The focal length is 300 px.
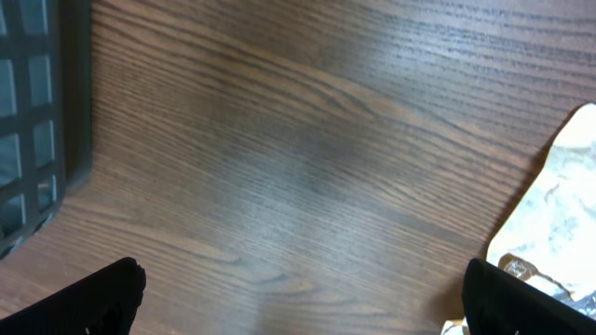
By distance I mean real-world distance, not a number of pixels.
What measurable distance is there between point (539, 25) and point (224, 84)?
0.182m

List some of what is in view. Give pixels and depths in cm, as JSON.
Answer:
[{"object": "snack bag", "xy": [559, 214], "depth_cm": 18.2}, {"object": "bare wooden table", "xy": [298, 140], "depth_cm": 20.3}, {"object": "grey basket", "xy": [38, 111], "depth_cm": 15.9}]

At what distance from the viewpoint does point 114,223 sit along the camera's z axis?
0.829ft

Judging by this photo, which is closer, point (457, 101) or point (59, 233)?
point (457, 101)

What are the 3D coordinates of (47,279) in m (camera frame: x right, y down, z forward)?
(-0.245, 0.108, 0.291)

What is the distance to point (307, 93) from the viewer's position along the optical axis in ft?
0.627

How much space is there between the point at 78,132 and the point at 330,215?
18.6 cm

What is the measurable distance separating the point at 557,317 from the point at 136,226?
26.8cm

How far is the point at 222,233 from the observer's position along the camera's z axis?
0.240 metres

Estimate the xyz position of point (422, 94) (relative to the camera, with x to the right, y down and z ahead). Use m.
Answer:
(0.074, -0.045, 0.181)

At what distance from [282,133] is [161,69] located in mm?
90

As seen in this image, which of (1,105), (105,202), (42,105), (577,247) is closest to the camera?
(1,105)

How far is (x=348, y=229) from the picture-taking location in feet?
0.730

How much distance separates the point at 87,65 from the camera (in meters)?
0.198

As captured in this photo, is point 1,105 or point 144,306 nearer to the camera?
point 1,105

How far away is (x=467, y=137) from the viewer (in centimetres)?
18.6

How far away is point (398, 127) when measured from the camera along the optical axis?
19.1 cm

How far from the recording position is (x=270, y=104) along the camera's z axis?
197 mm
